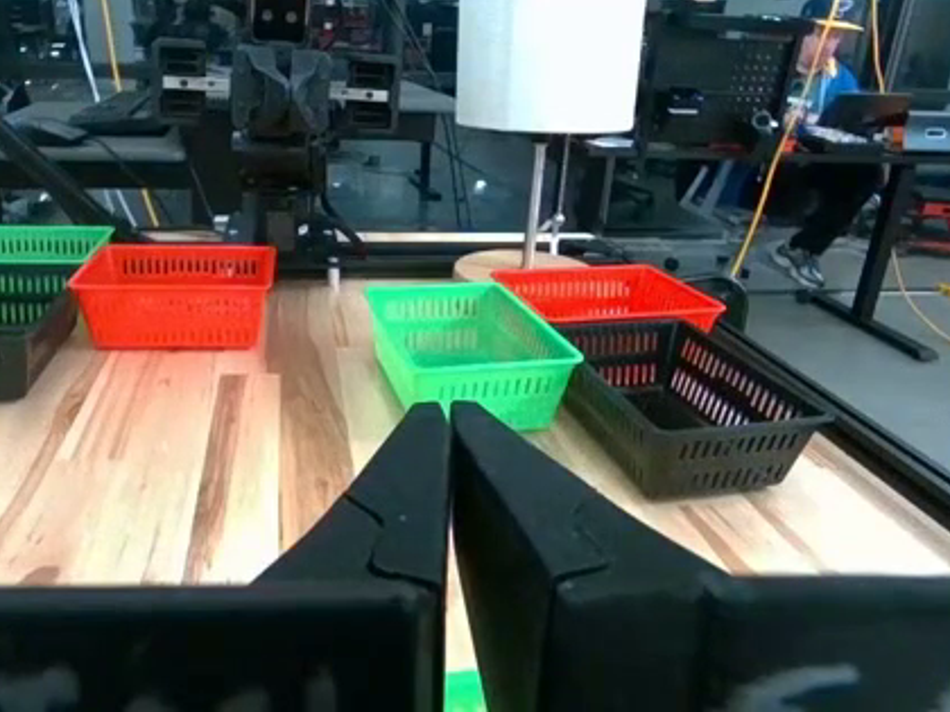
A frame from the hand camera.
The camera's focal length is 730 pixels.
- the black basket at (702, 450) offset from gripper (L/R): Right: 6.5 inches
- end effector approach distance the green basket at (455, 342): 16.3 inches
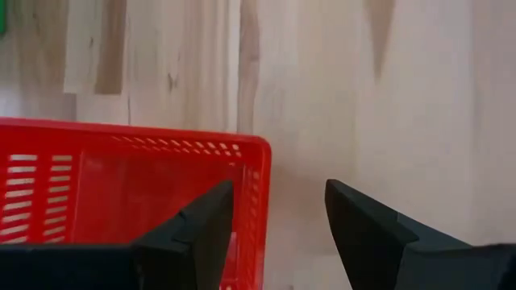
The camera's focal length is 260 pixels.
- the red basket at (101, 180) offset from gripper (L/R): Left: 5.2 inches
- end effector approach distance the red basket at (101, 180): 3.2 inches
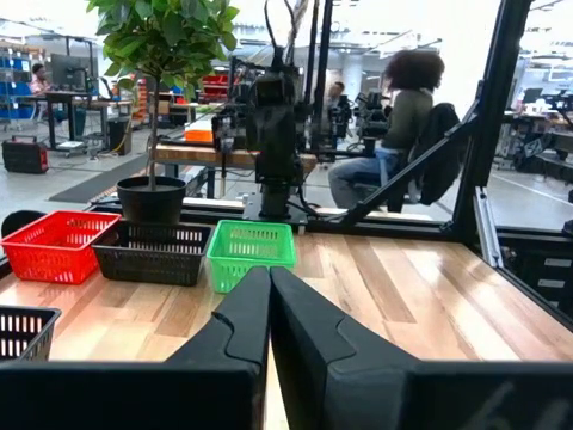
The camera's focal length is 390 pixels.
- the black basket at (147, 252) offset from gripper (L/R): Left: 5.4 inches
- end effector approach distance the black basket at (147, 252): 15.0 inches
